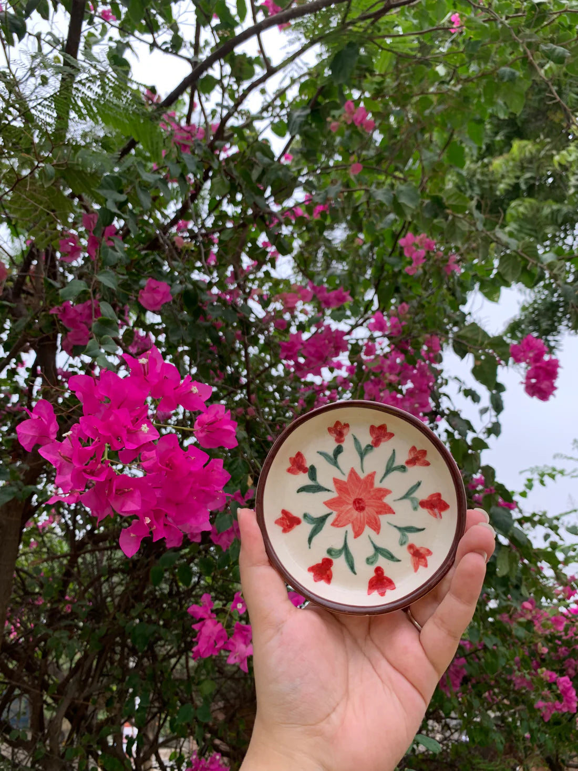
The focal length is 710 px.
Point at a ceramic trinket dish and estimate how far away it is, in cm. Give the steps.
Location: (360, 506)
Opposite edges: (313, 409), (408, 605)
Span in pixels = √((408 − 313)² + (605 − 409)²) = 218 px
Real span ≈ 10.2 cm
Distance from the camera = focal length × real span / span in pixels = 710 × 10.2 / 218 = 33.2 cm
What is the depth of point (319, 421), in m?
0.34
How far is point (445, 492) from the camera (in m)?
0.33
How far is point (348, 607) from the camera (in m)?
0.30
